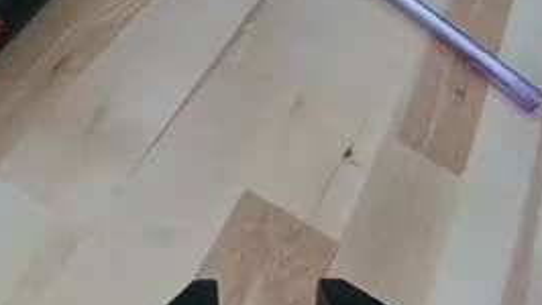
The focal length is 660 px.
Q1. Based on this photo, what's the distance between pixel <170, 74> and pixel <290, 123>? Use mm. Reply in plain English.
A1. Around 60 millimetres, point to point.

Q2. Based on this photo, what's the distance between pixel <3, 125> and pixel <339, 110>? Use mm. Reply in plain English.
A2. Around 158 millimetres, point to point.

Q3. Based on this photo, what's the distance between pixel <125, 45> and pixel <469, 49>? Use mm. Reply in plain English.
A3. Around 202 millimetres, point to point.

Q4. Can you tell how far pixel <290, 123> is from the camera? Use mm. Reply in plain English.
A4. The camera is 314 millimetres from pixel <290, 123>.

